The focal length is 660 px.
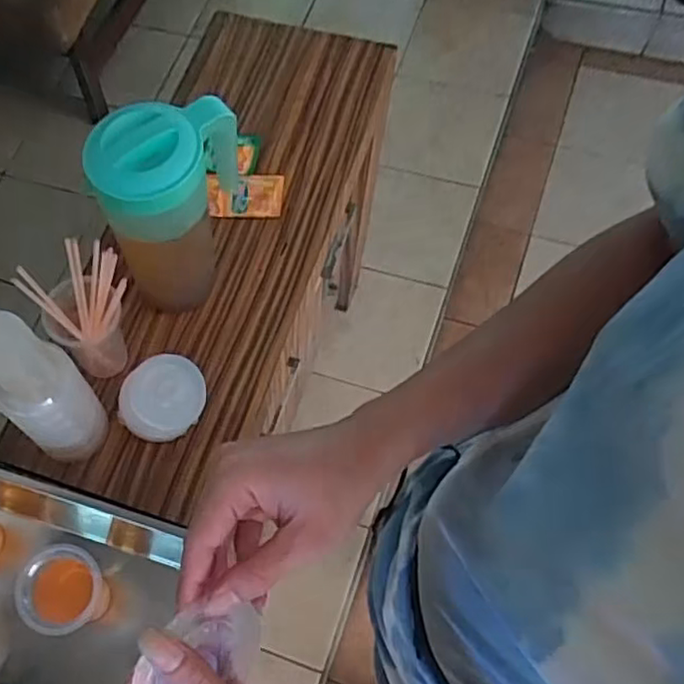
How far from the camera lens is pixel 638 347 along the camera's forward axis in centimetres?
31.8

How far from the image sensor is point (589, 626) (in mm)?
289

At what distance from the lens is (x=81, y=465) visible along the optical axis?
29.72 inches

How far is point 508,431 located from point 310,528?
0.538ft

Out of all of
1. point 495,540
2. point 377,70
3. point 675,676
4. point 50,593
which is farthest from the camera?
point 377,70

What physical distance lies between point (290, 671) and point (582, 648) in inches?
39.85

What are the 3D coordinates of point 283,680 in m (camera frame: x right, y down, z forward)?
(-0.107, 0.630, 1.149)

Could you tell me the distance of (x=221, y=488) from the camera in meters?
0.344

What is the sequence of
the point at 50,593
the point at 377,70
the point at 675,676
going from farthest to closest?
the point at 377,70 → the point at 50,593 → the point at 675,676

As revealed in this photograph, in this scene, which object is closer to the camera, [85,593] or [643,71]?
[85,593]

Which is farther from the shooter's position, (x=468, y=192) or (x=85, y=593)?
(x=468, y=192)

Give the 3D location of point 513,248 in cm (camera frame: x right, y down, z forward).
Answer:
(39.9, -20.9, 177.6)

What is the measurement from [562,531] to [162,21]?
186.0 centimetres

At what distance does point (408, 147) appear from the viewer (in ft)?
5.666

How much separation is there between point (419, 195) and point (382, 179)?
99 mm

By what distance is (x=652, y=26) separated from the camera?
2.019m

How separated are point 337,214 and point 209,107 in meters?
0.323

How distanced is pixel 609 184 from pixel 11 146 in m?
1.521

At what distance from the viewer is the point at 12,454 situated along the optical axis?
738 mm

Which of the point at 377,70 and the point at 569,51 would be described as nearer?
the point at 377,70

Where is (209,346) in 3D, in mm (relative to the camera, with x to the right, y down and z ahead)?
(-173, 8, 843)

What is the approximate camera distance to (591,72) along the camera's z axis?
1.964 m

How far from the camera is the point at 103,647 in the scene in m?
0.705
